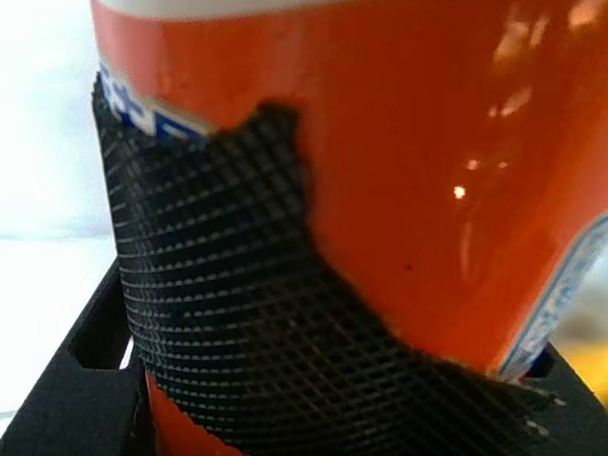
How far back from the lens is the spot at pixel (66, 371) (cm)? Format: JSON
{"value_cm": 8.4}
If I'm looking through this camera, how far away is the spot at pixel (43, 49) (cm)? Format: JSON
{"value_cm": 29.2}
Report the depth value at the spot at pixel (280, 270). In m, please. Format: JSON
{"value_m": 0.058}
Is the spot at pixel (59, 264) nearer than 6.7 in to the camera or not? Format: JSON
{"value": false}
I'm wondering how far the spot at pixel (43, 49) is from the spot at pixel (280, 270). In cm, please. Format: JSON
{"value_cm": 29.5}
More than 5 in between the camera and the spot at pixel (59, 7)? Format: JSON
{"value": true}
